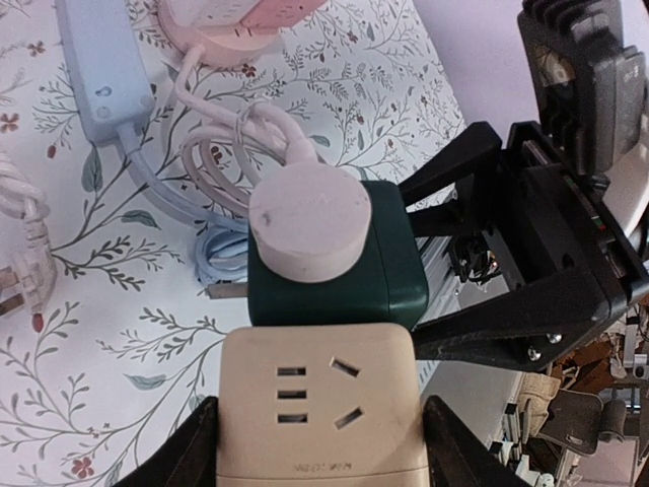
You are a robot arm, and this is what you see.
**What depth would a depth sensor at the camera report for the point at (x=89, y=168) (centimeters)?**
17.8 centimeters.

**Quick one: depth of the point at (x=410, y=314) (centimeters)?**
10.3 centimeters.

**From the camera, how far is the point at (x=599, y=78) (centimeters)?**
6.1 centimeters.

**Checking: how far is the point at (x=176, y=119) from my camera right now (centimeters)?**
22.1 centimeters.

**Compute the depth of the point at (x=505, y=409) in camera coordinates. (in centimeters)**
66.1 centimeters.

